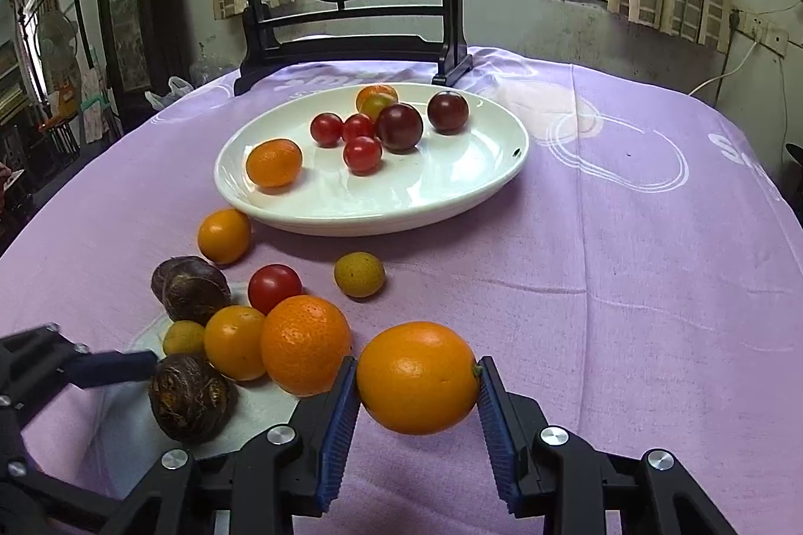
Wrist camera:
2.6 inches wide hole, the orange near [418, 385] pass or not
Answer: Yes.
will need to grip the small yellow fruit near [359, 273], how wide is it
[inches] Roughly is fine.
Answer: From the image, the width of the small yellow fruit near [359, 273] is estimated at 1 inch.
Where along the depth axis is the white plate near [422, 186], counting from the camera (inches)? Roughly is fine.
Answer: The depth at the white plate near [422, 186] is 10 inches.
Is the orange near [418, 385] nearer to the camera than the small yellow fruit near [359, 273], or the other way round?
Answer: Comparing how far the small yellow fruit near [359, 273] and the orange near [418, 385] are from the camera, the nearer is the orange.
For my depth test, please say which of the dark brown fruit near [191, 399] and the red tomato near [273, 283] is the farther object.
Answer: Comparing the red tomato near [273, 283] and the dark brown fruit near [191, 399], the more distant object is the red tomato.
